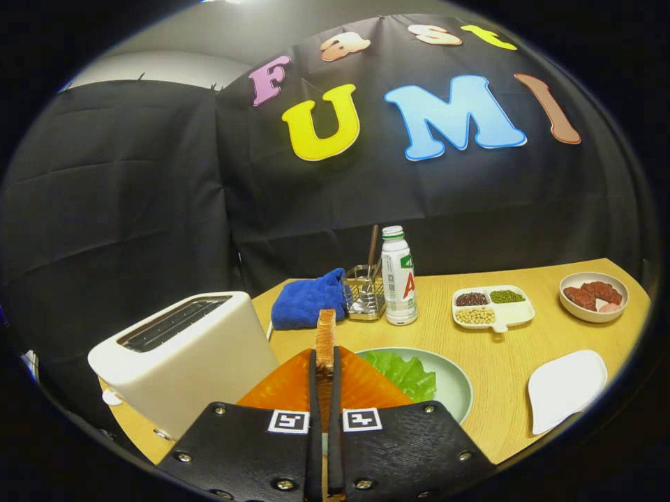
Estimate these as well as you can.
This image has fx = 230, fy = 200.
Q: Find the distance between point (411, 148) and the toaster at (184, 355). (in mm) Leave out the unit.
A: 668
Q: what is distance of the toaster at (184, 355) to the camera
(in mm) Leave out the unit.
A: 125
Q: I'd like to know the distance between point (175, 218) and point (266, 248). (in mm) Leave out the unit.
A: 435
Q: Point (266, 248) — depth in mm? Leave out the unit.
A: 886
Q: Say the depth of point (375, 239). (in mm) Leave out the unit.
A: 500
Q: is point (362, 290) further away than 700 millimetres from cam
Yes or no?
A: No
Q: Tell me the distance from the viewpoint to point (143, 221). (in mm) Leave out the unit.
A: 625
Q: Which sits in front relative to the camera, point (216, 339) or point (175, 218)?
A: point (216, 339)
